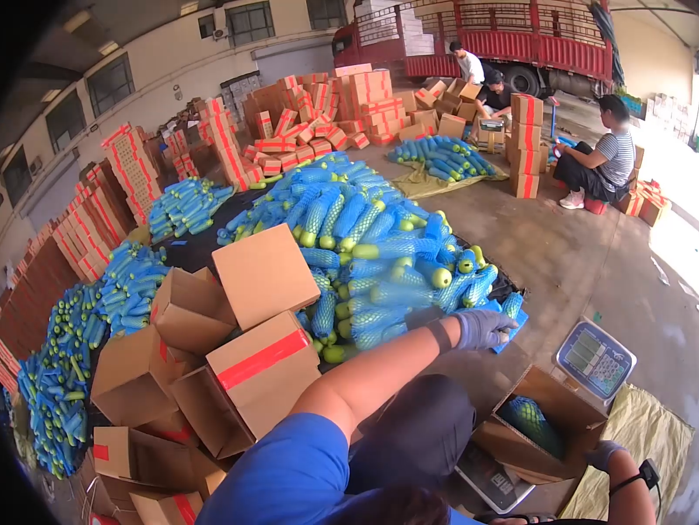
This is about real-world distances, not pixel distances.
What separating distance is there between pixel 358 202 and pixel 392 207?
148mm

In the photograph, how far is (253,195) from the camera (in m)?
2.450

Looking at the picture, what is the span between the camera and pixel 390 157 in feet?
7.286

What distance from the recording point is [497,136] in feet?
6.493

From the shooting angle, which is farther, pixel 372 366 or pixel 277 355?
pixel 277 355

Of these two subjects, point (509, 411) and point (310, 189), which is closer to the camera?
point (509, 411)

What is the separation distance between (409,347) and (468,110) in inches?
113.37

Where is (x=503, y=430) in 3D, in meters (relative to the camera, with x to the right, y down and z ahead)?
(0.331, 0.376, 0.433)

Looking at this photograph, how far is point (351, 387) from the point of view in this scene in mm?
363

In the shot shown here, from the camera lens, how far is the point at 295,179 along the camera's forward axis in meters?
1.235

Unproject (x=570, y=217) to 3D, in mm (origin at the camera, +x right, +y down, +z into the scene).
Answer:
(1414, -309, 1278)

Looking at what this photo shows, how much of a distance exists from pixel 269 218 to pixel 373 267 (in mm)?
687

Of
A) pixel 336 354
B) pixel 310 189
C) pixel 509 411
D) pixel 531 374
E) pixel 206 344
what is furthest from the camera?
pixel 310 189

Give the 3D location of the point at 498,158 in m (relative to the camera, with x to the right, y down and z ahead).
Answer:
(1.356, -0.979, 2.070)

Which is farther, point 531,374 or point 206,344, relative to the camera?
point 206,344

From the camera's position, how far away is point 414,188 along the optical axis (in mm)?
1815

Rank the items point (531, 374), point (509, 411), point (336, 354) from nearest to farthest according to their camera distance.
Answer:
1. point (531, 374)
2. point (509, 411)
3. point (336, 354)

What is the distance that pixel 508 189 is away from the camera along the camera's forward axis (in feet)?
5.358

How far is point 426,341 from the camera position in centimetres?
40.2

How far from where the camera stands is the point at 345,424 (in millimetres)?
337

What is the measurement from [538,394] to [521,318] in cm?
48.6

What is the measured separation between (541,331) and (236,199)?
2578 mm

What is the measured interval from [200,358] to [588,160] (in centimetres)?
223.8
